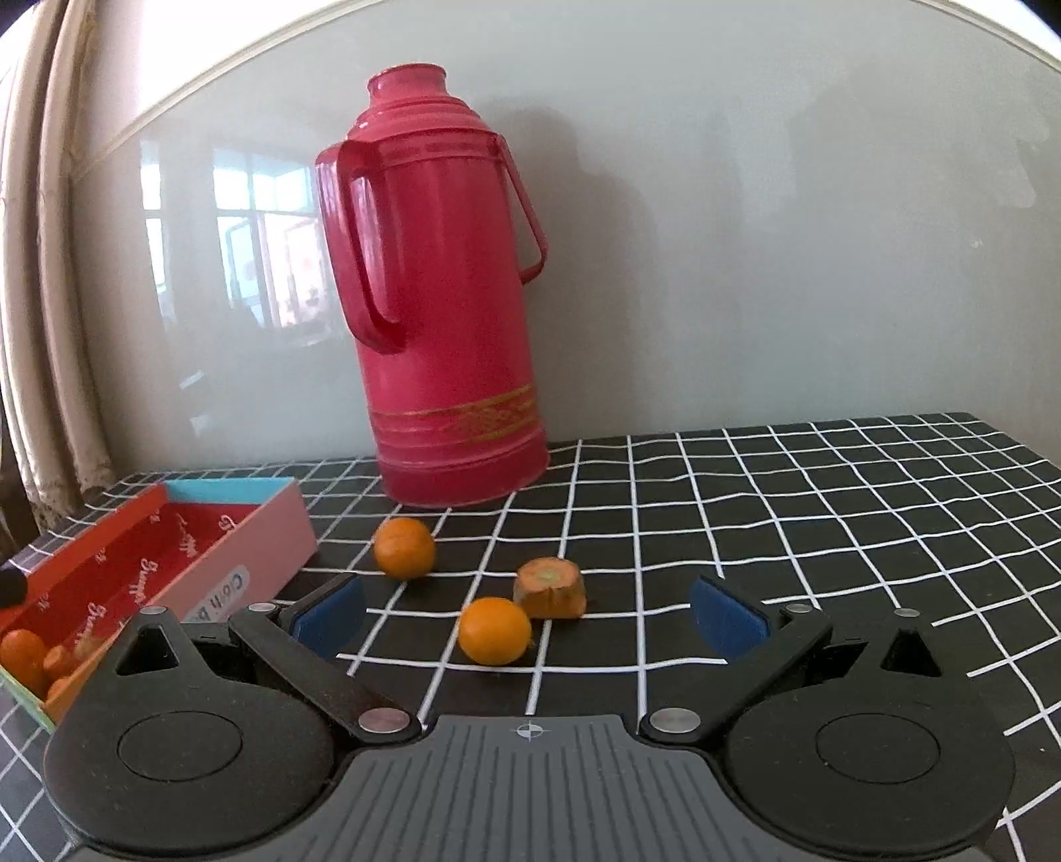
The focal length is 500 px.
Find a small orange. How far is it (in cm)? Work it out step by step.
Location: (403, 546)
Endpoints: (373, 549), (435, 549)
Size in the image = 435 - 373 = 62 px
Real size ≈ 3.6 cm
Depth = focal length · real size / size in the image = 500 · 3.6 / 62 = 29.0 cm
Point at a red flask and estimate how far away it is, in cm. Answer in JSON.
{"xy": [414, 199], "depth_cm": 30.1}
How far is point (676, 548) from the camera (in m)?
0.28
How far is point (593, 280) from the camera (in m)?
0.45
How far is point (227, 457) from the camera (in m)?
0.59
